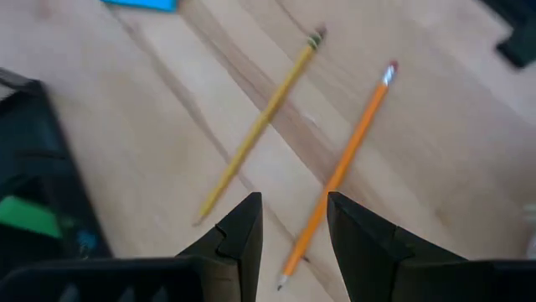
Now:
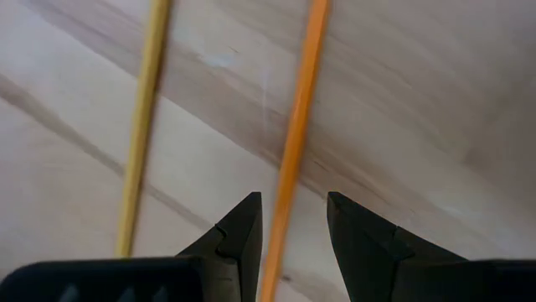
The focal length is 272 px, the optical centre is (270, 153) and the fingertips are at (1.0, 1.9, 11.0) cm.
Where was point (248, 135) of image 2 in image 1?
[313, 162]
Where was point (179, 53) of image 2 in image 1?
[291, 106]
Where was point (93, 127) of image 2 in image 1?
[222, 129]
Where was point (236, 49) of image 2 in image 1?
[322, 114]
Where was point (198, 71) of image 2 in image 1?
[298, 119]
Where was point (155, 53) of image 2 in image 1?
[277, 101]
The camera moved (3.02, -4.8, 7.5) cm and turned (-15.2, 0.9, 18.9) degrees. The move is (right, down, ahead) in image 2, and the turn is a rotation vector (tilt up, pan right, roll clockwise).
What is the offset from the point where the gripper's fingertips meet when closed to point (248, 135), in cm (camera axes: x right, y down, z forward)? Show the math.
Same point in image 1: (313, 162)
Lens distortion: small
Corrected for the turn = (313, 162) rotated by (15.2, -0.9, -18.9) degrees = (299, 76)
Shift in y = 76 - 135 = -59 px
Pixels from centre = 76 - 153 = -77 px
Depth = (focal length * move down - pixels from centre * move ahead) / shift = (272 * (-4.8) - (-77) * 7.5) / (-59) = (-1305.6 - (-577.5)) / (-59) = -728.1 / (-59) = 12.3 cm
Right of the camera = (x - centre x) * depth / focal length = (248 - 270) * 12.3 / 272 = -1.0 cm
Down from the camera = (y - centre y) * depth / focal length = (135 - 153) * 12.3 / 272 = -0.8 cm
From the fingertips = (right, down, depth) - fingertips = (-1.0, -0.8, 12.3) - (1.0, 1.9, 11.0) = (-2.0, -2.7, 1.3) cm
If I closed now, would that point be between the fingertips? no
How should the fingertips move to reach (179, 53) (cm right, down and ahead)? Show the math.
Same point in image 1: (291, 106)
Lens distortion: small
Corrected for the turn = (291, 106) rotated by (15.2, -0.9, -18.9) degrees = (258, 23)
Shift in x = 258 - 179 = 79 px
Pixels from centre = 258 - 270 = -12 px
Depth = (focal length * move right - pixels from centre * move ahead) / shift = (272 * 3.02 - (-12) * 7.5) / 79 = (821.44 - (-90)) / 79 = 911.44 / 79 = 11.5 cm
Right of the camera = (x - centre x) * depth / focal length = (179 - 270) * 11.5 / 272 = -3.8 cm
Down from the camera = (y - centre y) * depth / focal length = (53 - 153) * 11.5 / 272 = -4.2 cm
From the fingertips = (right, down, depth) - fingertips = (-3.8, -4.2, 11.5) - (1.0, 1.9, 11.0) = (-4.8, -6.1, 0.5) cm
If I closed now, would that point be between the fingertips? no
